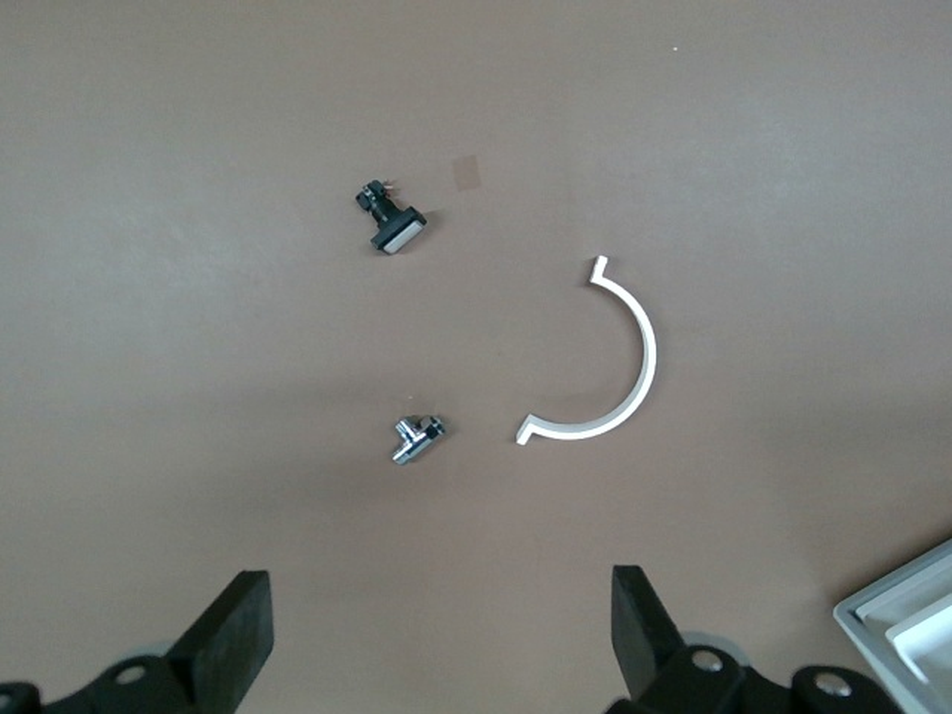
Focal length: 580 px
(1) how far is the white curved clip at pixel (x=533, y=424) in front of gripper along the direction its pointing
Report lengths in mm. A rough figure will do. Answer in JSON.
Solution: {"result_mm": 394}
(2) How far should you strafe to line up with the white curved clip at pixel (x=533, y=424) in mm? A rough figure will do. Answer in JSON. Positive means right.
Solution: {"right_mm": 60}
